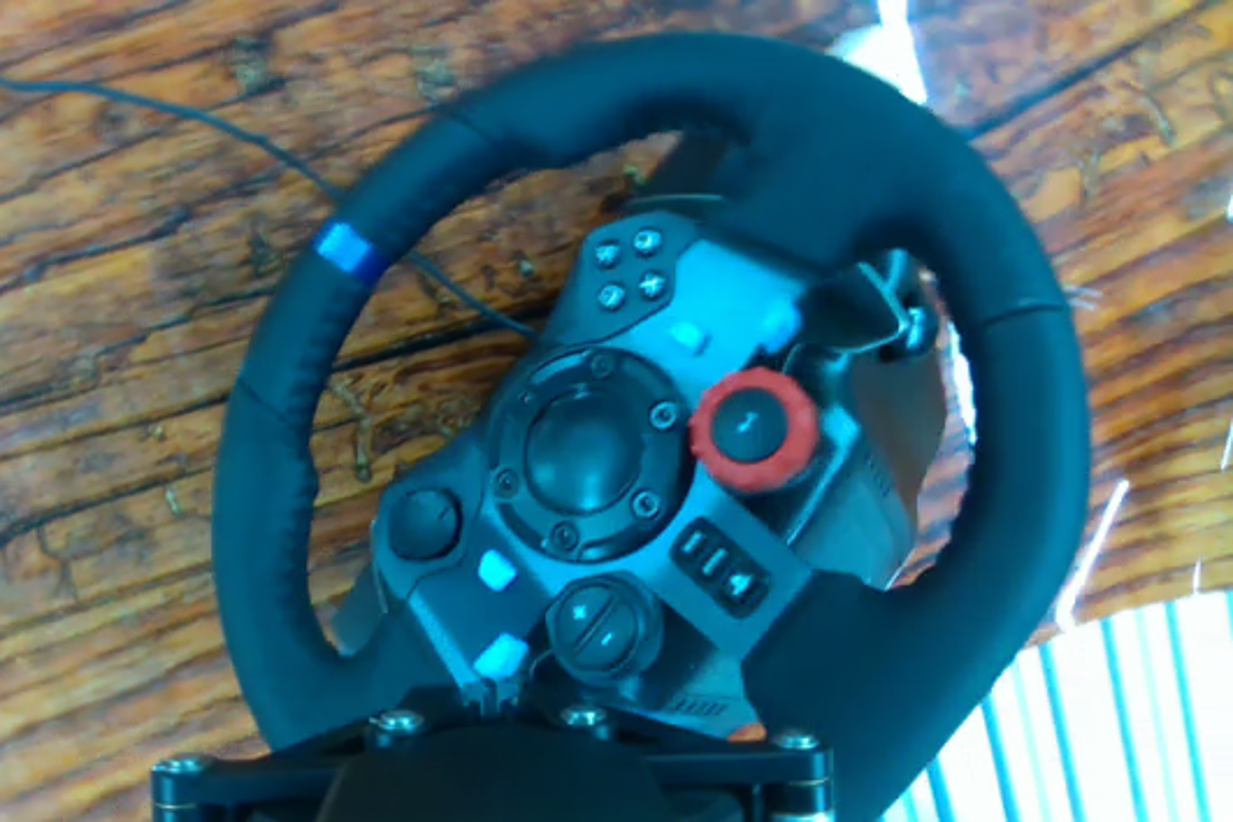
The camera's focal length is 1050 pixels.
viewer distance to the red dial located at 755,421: 30.0 centimetres
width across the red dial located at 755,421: 3.5 centimetres
